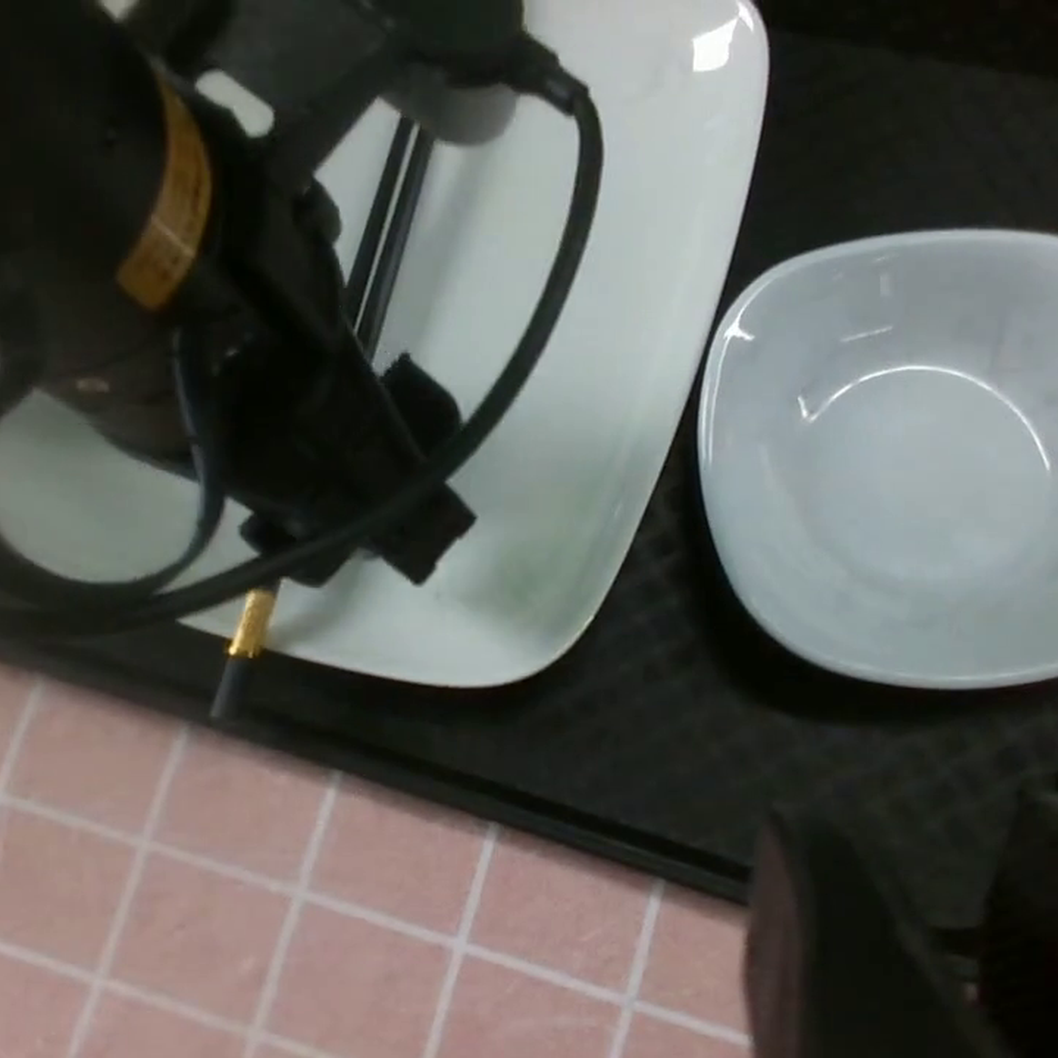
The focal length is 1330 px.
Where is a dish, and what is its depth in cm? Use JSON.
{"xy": [954, 456], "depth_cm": 39.1}
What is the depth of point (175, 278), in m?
0.241
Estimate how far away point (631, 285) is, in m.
0.406
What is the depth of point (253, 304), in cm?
26.2
